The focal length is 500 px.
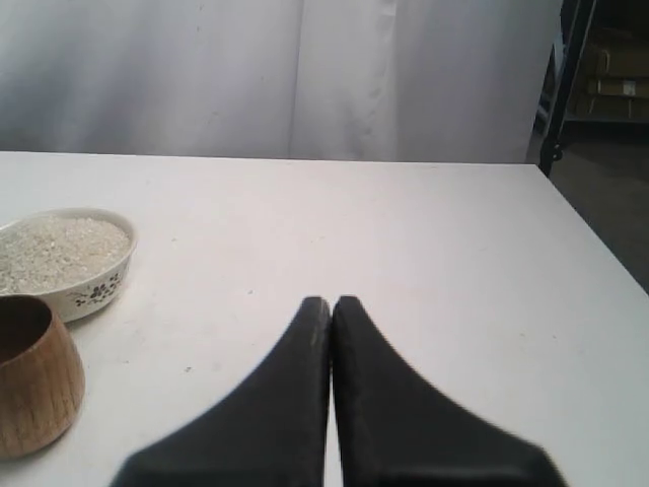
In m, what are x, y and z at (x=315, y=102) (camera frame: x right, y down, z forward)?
(-0.013, -0.196, 0.814)

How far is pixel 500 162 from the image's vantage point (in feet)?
2.986

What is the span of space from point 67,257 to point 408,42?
607mm

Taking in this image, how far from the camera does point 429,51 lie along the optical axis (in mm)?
799

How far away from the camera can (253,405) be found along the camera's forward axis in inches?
2.85

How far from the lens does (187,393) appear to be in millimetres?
342

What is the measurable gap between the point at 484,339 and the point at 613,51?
261.6cm

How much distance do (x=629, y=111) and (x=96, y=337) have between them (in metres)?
2.928

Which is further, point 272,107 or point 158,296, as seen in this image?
point 272,107

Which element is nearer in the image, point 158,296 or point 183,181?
point 158,296

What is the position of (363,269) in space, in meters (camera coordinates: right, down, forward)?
(0.038, 0.044, 0.472)

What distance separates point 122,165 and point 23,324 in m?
0.377

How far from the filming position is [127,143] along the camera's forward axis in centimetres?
86.8

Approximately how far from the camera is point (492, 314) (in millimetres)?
424

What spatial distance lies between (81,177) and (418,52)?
0.528 metres

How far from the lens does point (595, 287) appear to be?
0.461 m

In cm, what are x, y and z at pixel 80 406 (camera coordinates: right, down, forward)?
(-15.6, 11.7, 32.3)

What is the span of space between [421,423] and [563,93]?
90.3 cm

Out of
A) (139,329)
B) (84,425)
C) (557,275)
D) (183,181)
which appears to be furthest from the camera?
(183,181)

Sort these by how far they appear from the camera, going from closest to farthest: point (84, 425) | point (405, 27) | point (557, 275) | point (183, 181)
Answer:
point (84, 425), point (557, 275), point (183, 181), point (405, 27)

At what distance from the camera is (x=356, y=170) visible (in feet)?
2.186

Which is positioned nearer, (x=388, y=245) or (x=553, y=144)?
(x=388, y=245)

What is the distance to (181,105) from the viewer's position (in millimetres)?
834
